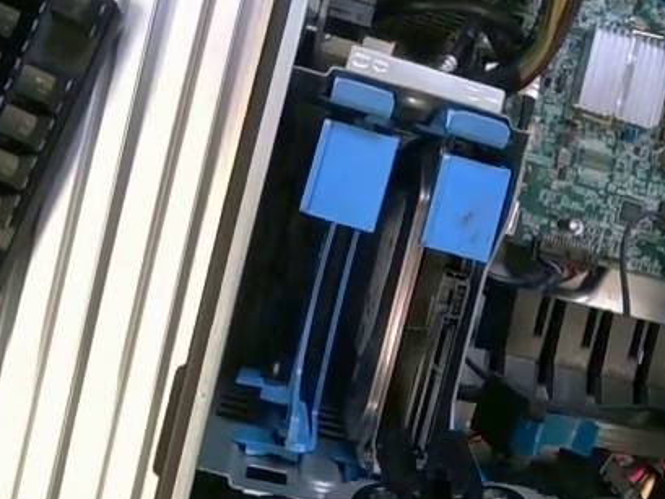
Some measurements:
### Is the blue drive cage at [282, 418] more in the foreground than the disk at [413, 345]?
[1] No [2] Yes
1

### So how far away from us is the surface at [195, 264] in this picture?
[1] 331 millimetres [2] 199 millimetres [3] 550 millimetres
1

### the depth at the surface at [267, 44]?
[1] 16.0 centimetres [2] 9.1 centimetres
1

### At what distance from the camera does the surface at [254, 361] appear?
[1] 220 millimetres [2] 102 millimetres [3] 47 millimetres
1

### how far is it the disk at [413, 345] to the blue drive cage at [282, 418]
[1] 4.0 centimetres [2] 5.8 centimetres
2

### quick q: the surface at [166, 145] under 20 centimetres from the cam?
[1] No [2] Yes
1

